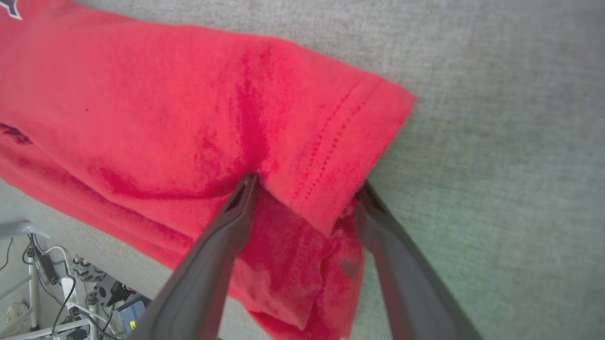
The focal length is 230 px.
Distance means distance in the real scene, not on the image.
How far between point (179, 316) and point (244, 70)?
82 millimetres

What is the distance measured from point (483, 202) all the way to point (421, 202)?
2.0cm

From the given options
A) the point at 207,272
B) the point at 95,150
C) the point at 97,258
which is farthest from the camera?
the point at 97,258

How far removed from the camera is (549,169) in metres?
0.072

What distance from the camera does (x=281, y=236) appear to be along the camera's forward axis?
10.7 centimetres

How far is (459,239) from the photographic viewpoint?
0.084 meters

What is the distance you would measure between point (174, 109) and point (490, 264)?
5.68 inches

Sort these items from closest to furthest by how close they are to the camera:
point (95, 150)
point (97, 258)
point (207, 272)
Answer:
point (207, 272) < point (95, 150) < point (97, 258)

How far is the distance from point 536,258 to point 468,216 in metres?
0.028

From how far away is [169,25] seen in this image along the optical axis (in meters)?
0.099

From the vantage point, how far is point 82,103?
0.402 ft

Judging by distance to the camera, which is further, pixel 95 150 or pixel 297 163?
pixel 95 150

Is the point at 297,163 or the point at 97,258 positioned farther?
the point at 97,258

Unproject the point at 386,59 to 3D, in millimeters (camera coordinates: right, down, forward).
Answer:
(31, -39, 82)

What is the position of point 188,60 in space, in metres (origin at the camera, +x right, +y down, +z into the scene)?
(-0.047, -0.045, 0.096)

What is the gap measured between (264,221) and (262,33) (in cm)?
8.2

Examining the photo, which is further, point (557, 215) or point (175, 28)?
point (175, 28)

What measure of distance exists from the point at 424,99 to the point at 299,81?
0.147 feet

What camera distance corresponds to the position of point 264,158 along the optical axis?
0.327ft

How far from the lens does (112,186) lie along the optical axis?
12.7 centimetres

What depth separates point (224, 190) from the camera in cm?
11.1

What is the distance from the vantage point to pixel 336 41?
0.087m

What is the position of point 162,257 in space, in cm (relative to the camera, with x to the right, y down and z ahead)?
(-8.5, 5.6, 13.9)
